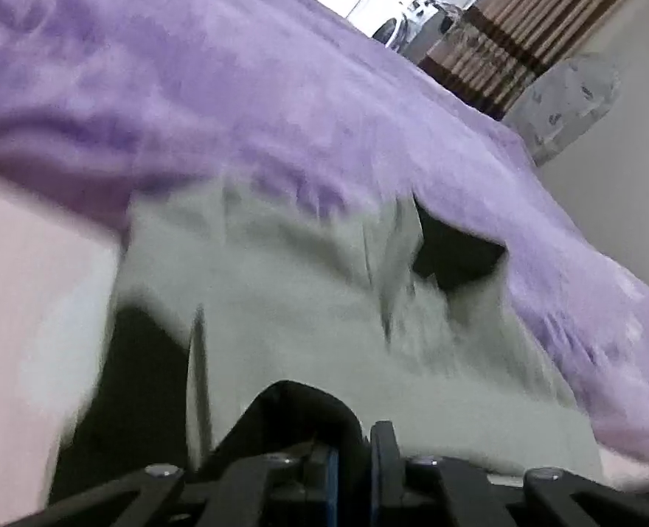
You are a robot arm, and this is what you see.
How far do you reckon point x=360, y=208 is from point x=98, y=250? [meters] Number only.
0.27
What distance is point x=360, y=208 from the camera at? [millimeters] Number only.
558
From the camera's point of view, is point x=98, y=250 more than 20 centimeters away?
yes
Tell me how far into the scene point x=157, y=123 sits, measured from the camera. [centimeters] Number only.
44
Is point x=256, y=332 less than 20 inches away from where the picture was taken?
yes
